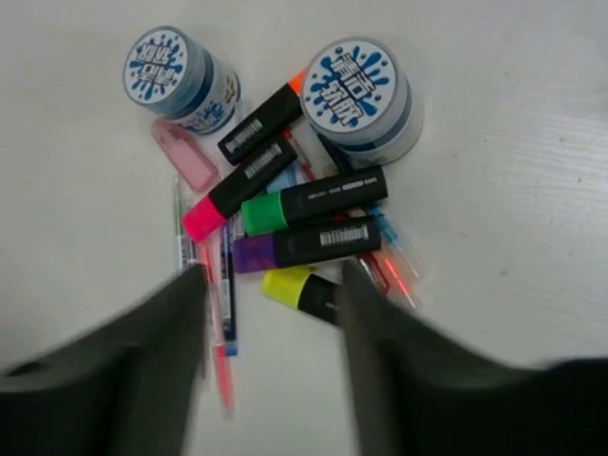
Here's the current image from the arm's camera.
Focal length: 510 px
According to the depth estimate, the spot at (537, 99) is 32.3cm from the camera.
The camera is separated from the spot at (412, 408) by 6.5cm.
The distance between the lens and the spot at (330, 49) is 30.9cm.
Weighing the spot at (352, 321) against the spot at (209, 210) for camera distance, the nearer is the spot at (352, 321).
